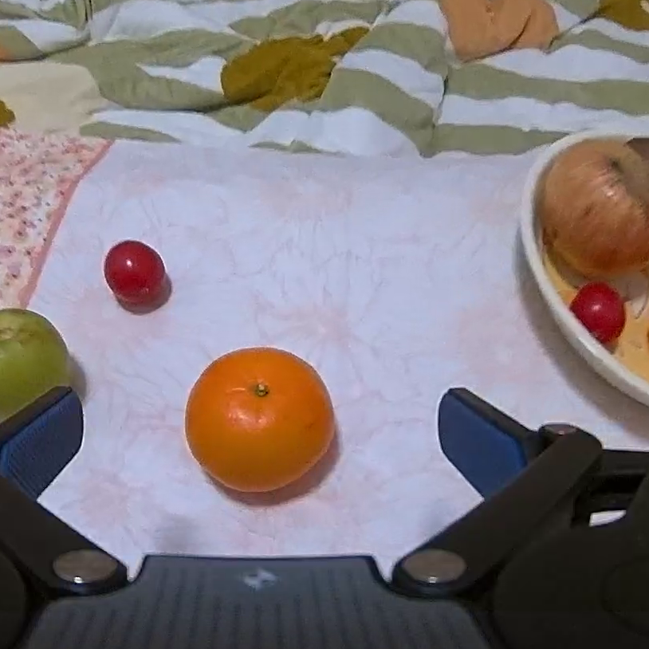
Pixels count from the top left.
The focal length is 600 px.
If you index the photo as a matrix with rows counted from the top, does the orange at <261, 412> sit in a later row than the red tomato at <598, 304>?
yes

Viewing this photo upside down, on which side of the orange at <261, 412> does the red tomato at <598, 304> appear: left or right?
left

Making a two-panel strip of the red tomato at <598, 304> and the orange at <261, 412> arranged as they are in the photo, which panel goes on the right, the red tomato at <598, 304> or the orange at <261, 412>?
the red tomato

